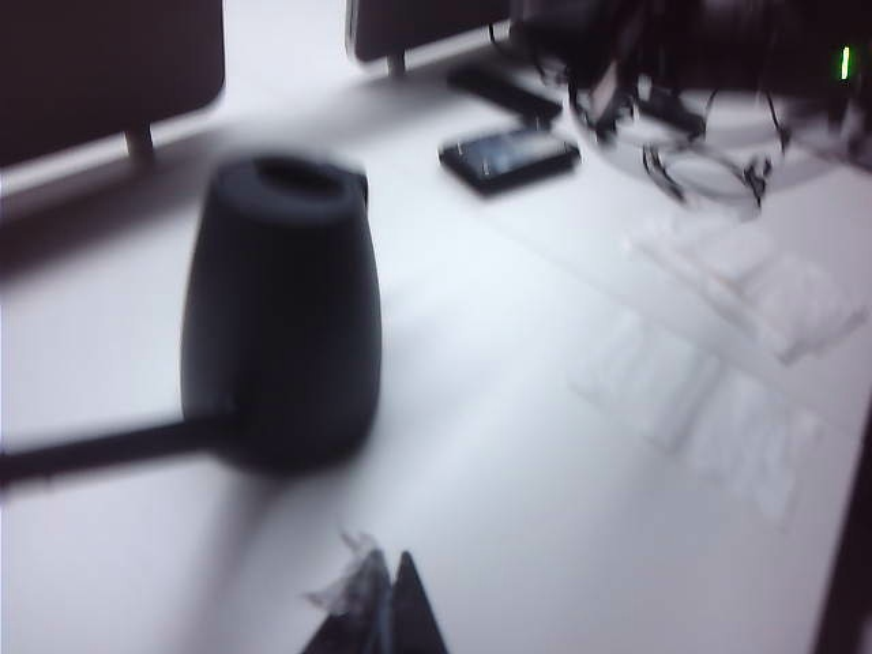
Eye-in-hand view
**What is the depth gap between the gripper fingertips and the can at (x=279, y=314), along the approach direction only? Tell me briefly.**
239 mm ahead.

**lateral delta fingertips to the can at (x=279, y=314)
Tell me briefly.**
Should be 86 mm to the left.

